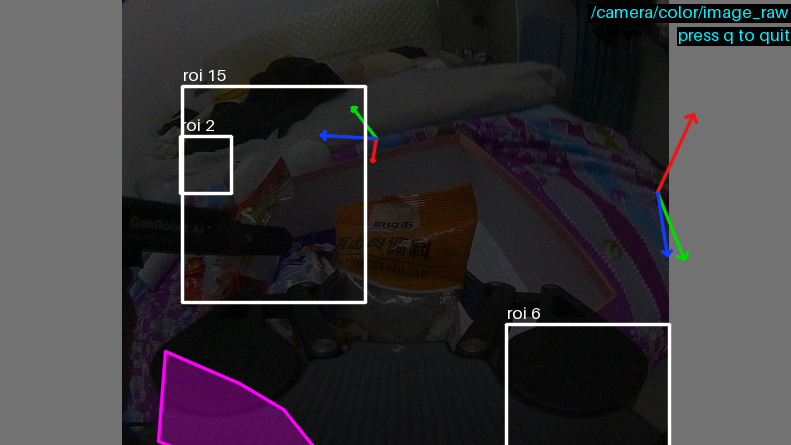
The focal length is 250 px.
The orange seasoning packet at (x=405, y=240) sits 124 mm from the camera.
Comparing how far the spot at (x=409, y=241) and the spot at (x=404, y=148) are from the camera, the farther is the spot at (x=404, y=148).
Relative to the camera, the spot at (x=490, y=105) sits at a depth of 658 mm.
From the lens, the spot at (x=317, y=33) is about 1398 mm away.
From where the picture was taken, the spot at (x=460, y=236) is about 117 mm away.
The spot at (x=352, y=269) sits 126 mm from the camera.
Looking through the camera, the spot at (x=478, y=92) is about 662 mm away.
